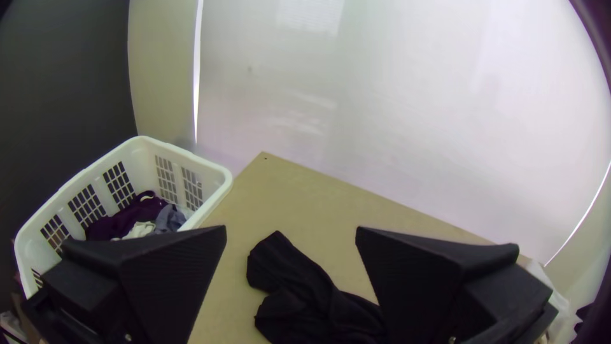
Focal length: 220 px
Q1. Is the camera closer to the spot at (151,292) than to the shirt at (305,300)? True or false?
A1. True

Q2. The spot at (160,51) or the spot at (245,322): which one is nearer the camera?
A2. The spot at (245,322)

Q3. How far away does the spot at (351,92) sit from the point where this was shot? I need it in m.
A3. Approx. 0.535 m

Q4. Measure the straight-line distance from the spot at (167,158) to the spot at (261,58). I need it in m.
A4. Approx. 0.392 m

Q5. What's the depth of the spot at (261,58) in this frame? I need it in m.
A5. Approx. 0.575 m

